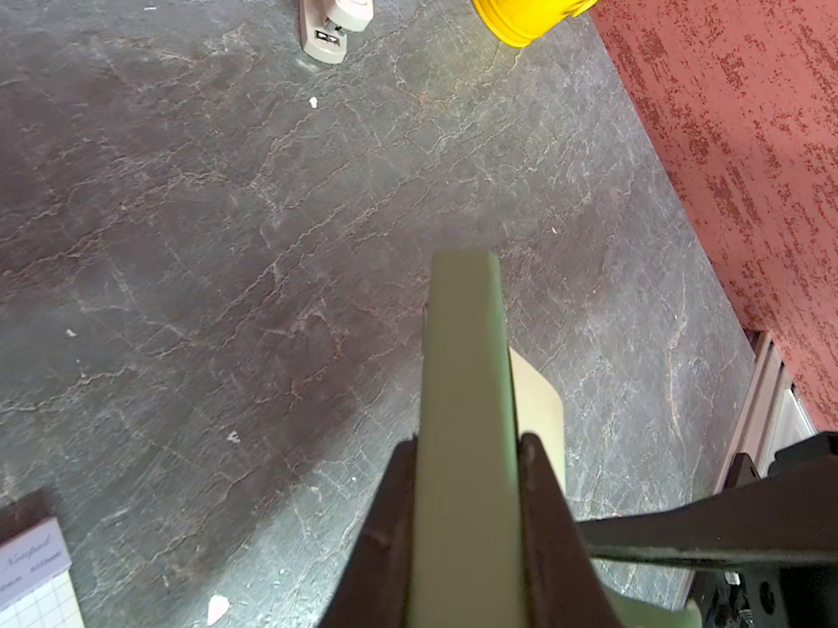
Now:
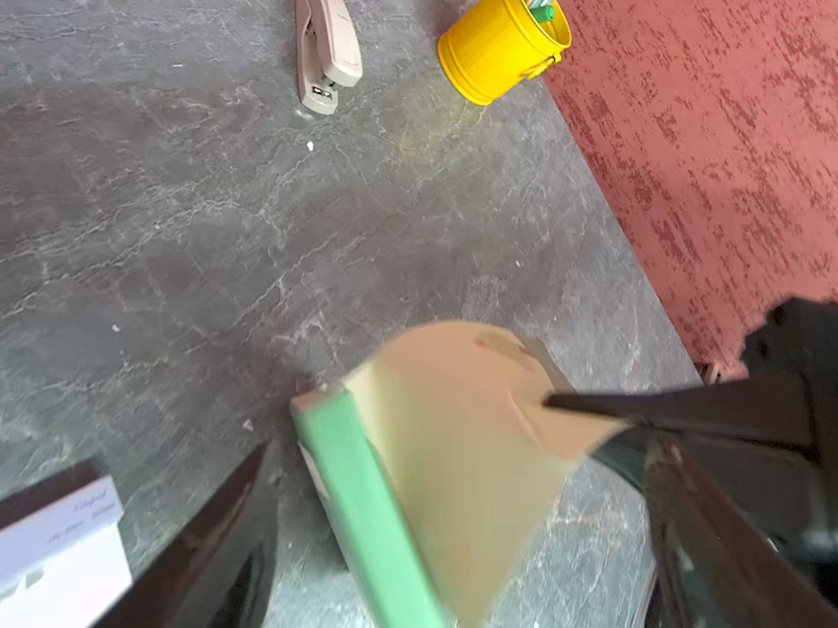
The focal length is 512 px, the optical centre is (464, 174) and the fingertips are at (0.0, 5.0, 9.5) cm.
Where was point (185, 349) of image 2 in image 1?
[157, 352]
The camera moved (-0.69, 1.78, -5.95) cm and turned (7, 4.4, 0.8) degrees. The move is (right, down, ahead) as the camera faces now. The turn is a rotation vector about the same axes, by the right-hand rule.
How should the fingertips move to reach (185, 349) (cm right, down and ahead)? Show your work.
Match in image 1: (157, 352)
Lens distortion: small
With the camera's turn undone = (157, 352) rotated by (-7, -4.4, -0.8) degrees = (85, 443)
Shift in x = 85 − 185 = -100 px
Pixels from centre = 85 − 464 = -379 px
Depth = (focal length × move right − pixels from centre × move ahead) ÷ shift = (512 × (-0.69) − (-379) × (-5.95)) ÷ (-100) = (-353.28 − 2255.05) ÷ (-100) = -2608.33 ÷ (-100) = 26.1 cm
Right of the camera ≈ -14.3 cm
Down from the camera ≈ 8.4 cm
From the fingertips = (right, down, depth) − fingertips = (-14.3, 8.4, 26.1) − (0.0, 5.0, 9.5) = (-14.3, 3.4, 16.6) cm
If I closed now, would that point be between the fingertips? no
